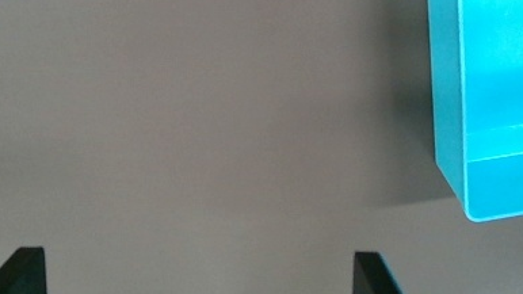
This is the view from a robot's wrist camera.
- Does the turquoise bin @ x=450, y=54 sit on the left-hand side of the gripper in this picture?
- nope
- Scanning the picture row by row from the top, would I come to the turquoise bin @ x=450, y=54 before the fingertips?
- yep
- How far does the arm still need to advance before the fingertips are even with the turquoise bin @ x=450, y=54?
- 0.353 m
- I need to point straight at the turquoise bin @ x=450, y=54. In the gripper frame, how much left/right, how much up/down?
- right 0.221 m and up 0.034 m
